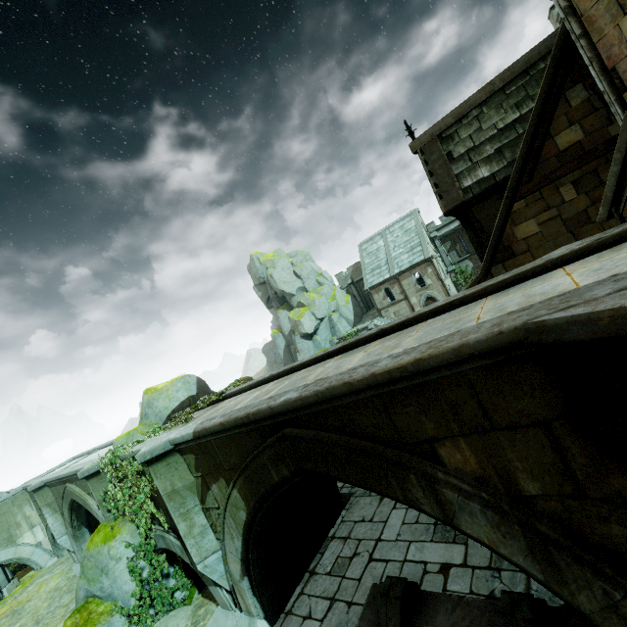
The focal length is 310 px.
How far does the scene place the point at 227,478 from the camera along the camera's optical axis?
6840 mm

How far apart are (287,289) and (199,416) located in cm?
3530

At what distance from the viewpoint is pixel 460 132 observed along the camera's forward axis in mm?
10938

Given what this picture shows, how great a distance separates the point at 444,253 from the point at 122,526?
123 feet

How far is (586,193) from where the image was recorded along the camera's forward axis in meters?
8.42

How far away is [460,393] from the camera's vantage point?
145 inches

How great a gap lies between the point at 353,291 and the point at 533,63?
35.8 meters

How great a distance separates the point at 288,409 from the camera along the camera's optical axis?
200 inches

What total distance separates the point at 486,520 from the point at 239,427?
418cm

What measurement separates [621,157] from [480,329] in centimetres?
455

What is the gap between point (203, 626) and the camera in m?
8.42

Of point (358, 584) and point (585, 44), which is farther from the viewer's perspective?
point (358, 584)

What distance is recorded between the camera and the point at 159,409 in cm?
1468

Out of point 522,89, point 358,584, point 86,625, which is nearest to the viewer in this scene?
point 358,584

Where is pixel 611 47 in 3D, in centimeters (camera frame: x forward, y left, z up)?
(477, -453, 404)

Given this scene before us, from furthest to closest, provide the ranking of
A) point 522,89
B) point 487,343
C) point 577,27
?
point 522,89
point 577,27
point 487,343

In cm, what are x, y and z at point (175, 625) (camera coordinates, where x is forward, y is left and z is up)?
(877, 385, -873)

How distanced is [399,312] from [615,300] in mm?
35961

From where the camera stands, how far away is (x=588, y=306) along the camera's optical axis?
2666 millimetres

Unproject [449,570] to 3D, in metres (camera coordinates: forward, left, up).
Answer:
(6.59, -2.85, -5.41)

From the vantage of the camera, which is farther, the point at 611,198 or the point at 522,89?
the point at 522,89

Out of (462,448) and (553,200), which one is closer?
(462,448)

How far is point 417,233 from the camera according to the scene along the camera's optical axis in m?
36.1
